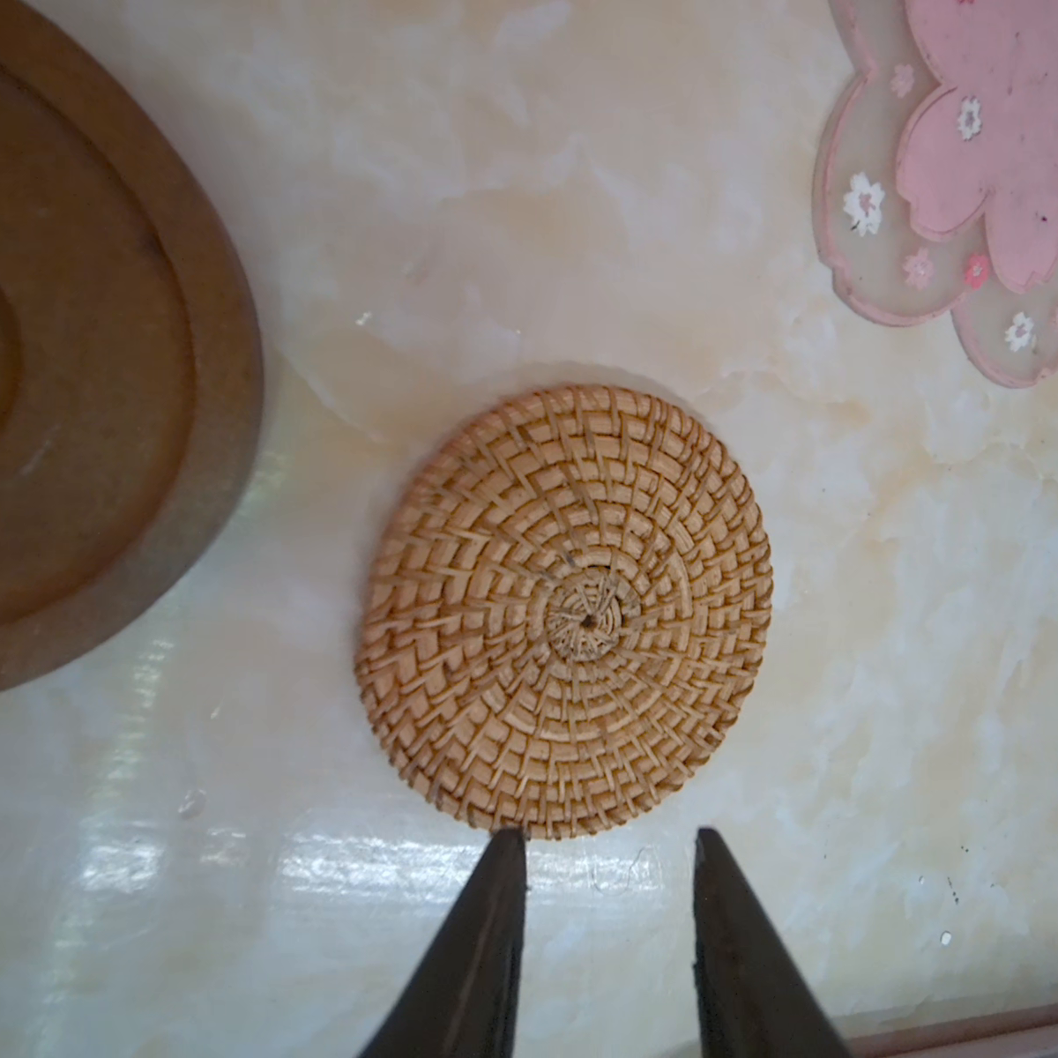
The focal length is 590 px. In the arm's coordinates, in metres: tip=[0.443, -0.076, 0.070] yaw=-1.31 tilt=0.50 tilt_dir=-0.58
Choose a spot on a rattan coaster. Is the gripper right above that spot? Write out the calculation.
Rattan coaster: pixel (569, 604)
Spot straight below the gripper: (518, 713)
Gap right in the picture ~ 0.014 m
Gap up in the picture ~ 0.024 m
Picture right, in the arm's axes = (cos(yaw), sin(yaw)) = (cos(-1.31), sin(-1.31)) = (0.258, -0.966)
Picture up, in the arm's axes = (-sin(yaw), cos(yaw)) = (0.966, 0.258)
Move = gap right * picture right + gap up * picture up = 0.014 * (0.258, -0.966) + 0.024 * (0.966, 0.258) = (0.027, -0.007) m
Target = tip + move = (0.443, -0.076) + (0.027, -0.007) = (0.470, -0.083) m
Length of the move = sqrt(0.027**2 + (-0.007)**2) = 0.028 m
Lined up (within 0.02 m)? 0.028 >= 0.02, so no
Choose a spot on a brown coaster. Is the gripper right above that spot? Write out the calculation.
Brown coaster: pixel (17, 354)
Spot straight below the gripper: (518, 713)
Gap right in the picture ~ -0.083 m
Gap up in the picture ~ 0.075 m
Picture right, in the arm's axes = (cos(yaw), sin(yaw)) = (cos(-1.31), sin(-1.31)) = (0.258, -0.966)
Picture up, in the arm's axes = (-sin(yaw), cos(yaw)) = (0.966, 0.258)
Move = gap right * picture right + gap up * picture up = -0.083 * (0.258, -0.966) + 0.075 * (0.966, 0.258) = (0.051, 0.100) m
Target = tip + move = (0.443, -0.076) + (0.051, 0.100) = (0.494, 0.024) m
Length of the move = sqrt(0.051**2 + 0.100**2) = 0.112 m
Lined up (within 0.02 m)? 0.112 >= 0.02, so no
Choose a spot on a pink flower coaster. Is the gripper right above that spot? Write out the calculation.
Pink flower coaster: pixel (1004, 108)
Spot straight below the gripper: (518, 713)
Gap right in the picture ~ 0.151 m
Gap up in the picture ~ 0.152 m
Picture right, in the arm's axes = (cos(yaw), sin(yaw)) = (cos(-1.31), sin(-1.31)) = (0.258, -0.966)
Picture up, in the arm's axes = (-sin(yaw), cos(yaw)) = (0.966, 0.258)
Move = gap right * picture right + gap up * picture up = 0.151 * (0.258, -0.966) + 0.152 * (0.966, 0.258) = (0.186, -0.107) m
Target = tip + move = (0.443, -0.076) + (0.186, -0.107) = (0.629, -0.183) m
Length of the move = sqrt(0.186**2 + (-0.107)**2) = 0.215 m
Lined up (within 0.02 m)? 0.215 >= 0.02, so no
